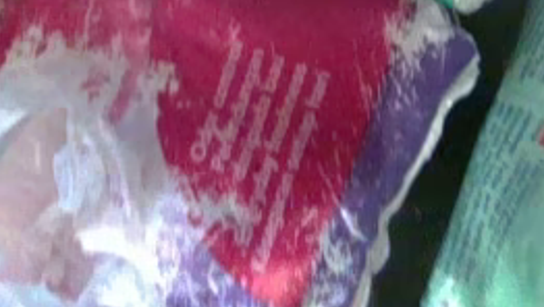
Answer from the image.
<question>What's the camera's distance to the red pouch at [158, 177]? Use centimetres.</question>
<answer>about 13.2cm</answer>
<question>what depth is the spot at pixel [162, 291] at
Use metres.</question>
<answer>about 0.135m</answer>
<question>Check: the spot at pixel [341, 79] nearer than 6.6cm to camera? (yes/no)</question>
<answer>no</answer>
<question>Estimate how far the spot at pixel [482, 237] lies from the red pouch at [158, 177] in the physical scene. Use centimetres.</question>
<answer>about 7.0cm</answer>
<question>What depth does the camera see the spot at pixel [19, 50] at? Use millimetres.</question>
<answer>about 137mm</answer>
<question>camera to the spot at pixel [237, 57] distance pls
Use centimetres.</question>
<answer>about 12.9cm</answer>
